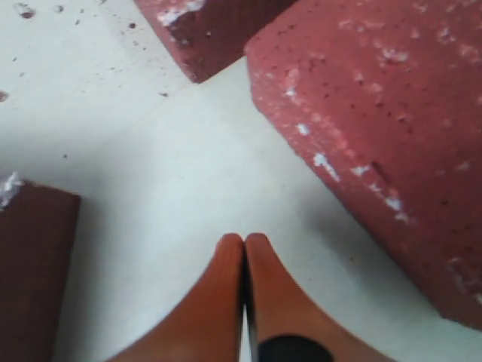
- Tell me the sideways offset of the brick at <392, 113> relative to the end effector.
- Right 0.045 m.
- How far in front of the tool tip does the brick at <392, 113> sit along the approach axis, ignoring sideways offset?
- 0.012 m.
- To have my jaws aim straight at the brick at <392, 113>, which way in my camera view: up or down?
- Up.
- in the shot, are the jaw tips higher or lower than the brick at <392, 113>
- Lower.
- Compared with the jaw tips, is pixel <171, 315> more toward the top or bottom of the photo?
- Bottom.
